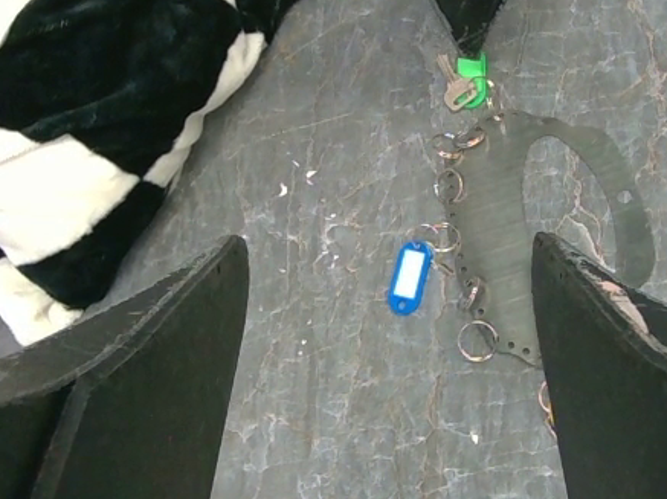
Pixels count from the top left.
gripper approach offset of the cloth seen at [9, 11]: 26.4 cm
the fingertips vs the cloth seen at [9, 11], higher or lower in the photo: lower
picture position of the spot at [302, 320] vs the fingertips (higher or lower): lower
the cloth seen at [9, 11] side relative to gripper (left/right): left
